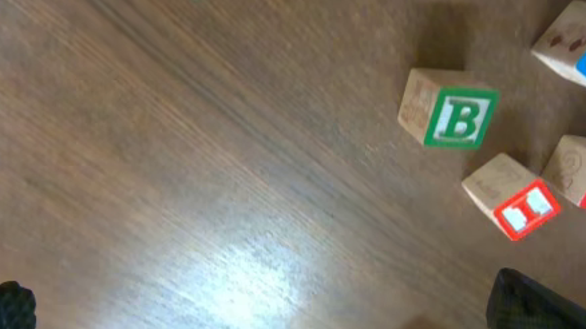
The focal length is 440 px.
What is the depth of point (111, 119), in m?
0.22
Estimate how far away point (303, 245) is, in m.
0.27
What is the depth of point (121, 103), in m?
0.21
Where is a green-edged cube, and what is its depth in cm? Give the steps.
Position in the image: (448, 107)
Edges: (403, 96), (489, 122)
Apparent size = sqrt((489 - 403)^2 + (122 - 96)^2) = 90 px
Actual size: about 4.1 cm
Distance = focal length * actual size / apparent size = 440 * 4.1 / 90 = 20.0 cm
